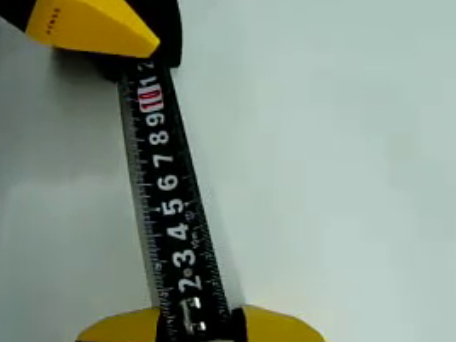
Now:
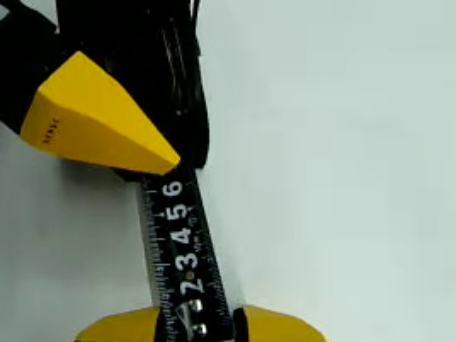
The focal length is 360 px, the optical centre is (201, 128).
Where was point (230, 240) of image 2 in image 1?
[204, 137]
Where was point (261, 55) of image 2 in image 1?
out of view
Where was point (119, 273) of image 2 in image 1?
[103, 171]
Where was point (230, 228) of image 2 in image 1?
[204, 127]
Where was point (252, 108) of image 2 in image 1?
[225, 27]
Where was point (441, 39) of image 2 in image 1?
out of view
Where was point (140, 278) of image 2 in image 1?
[122, 175]
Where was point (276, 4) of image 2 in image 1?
out of view
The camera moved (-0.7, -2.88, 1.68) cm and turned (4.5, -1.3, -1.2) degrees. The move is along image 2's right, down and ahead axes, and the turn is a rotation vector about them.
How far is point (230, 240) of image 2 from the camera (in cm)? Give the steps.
Match in image 1: (204, 137)
Lens distortion: too large to triangulate
Estimated depth ≈ 14.1 cm
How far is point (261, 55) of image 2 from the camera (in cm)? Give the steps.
Match in image 1: out of view, so can't triangulate
Estimated depth ≈ 19.0 cm
